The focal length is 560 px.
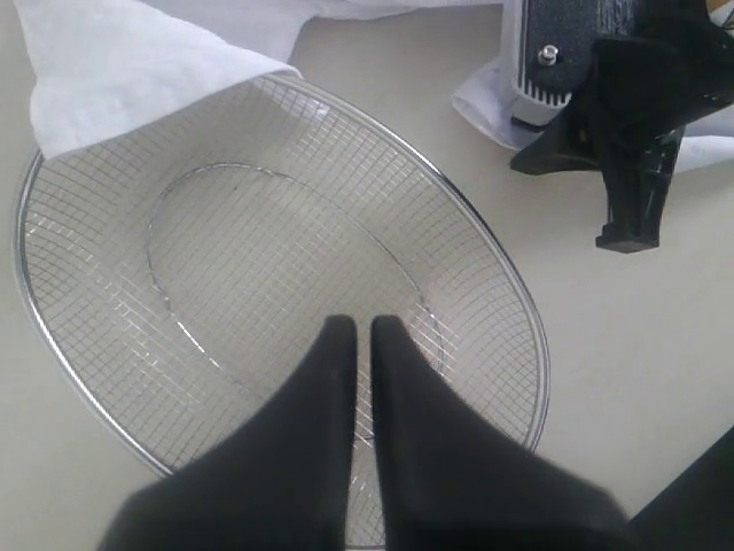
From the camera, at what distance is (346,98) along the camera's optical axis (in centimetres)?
35.6

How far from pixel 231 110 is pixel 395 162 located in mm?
104

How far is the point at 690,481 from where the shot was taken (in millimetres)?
357

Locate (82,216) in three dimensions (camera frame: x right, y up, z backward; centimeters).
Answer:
(-17.3, 2.1, -34.8)

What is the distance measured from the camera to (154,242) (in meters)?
0.349

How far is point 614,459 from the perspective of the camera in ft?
1.174

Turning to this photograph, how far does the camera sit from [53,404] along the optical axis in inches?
13.55

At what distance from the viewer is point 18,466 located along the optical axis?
13.45 inches

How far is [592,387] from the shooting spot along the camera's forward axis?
35.9 centimetres

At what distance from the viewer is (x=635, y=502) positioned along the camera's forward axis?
35.8cm

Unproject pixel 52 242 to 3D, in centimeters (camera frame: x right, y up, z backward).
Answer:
(-19.1, 0.4, -34.7)

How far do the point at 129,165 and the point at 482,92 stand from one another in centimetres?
22.3

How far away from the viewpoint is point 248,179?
0.351 m

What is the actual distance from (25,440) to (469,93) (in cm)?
34.3

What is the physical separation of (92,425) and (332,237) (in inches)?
7.25

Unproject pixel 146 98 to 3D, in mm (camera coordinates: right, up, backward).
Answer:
(-109, 75, -282)

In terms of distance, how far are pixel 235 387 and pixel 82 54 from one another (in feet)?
0.664

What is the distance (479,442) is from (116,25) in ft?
0.972
